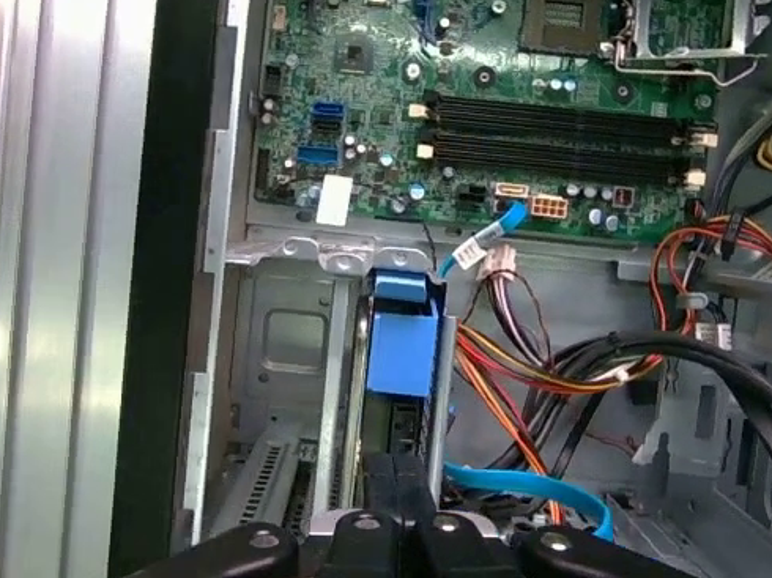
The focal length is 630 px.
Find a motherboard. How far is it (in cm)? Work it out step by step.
Location: (503, 29)
Edge pixels: (269, 20), (748, 52)
Apparent size = sqrt((748 - 269)^2 + (52 - 20)^2) = 480 px
Real size: about 24.6 cm
Depth = focal length * real size / apparent size = 630 * 24.6 / 480 = 32.3 cm
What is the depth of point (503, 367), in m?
0.290
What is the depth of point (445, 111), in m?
0.333
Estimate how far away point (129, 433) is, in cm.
19.1
